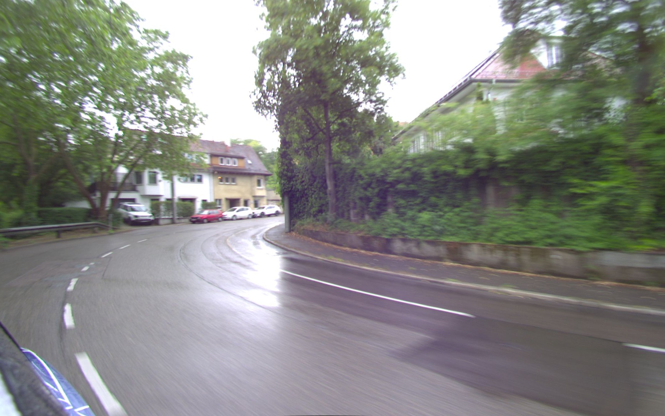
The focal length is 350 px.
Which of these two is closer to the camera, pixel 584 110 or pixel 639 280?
pixel 639 280

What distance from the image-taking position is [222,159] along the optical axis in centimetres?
4505

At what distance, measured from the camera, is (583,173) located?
7.85 m

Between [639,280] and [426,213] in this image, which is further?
[426,213]

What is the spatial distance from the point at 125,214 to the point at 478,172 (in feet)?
113

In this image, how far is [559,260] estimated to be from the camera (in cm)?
744

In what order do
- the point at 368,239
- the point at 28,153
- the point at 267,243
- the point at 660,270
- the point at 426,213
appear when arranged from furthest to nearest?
1. the point at 28,153
2. the point at 267,243
3. the point at 368,239
4. the point at 426,213
5. the point at 660,270

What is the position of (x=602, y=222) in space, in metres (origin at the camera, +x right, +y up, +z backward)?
(5.69, -0.31, -7.14)

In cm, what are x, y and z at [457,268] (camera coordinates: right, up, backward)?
(338, -156, -899)

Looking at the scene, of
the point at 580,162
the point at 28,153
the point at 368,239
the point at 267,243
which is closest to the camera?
the point at 580,162

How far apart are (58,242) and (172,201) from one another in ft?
71.1

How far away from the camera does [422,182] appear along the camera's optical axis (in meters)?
10.9

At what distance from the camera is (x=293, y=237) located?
18.6 m

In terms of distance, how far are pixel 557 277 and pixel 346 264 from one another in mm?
5208

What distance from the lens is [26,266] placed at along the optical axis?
35.5 feet

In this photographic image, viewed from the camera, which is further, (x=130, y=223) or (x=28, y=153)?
(x=130, y=223)

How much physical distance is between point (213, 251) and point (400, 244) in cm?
828

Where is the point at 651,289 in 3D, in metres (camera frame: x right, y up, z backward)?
(6.11, -1.51, -6.51)

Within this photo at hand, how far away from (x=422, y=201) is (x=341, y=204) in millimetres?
4242

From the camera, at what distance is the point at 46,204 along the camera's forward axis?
30556 mm

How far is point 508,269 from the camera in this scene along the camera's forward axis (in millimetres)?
8175

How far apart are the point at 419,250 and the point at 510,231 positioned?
2.48 metres

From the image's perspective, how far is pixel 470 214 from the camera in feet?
32.2
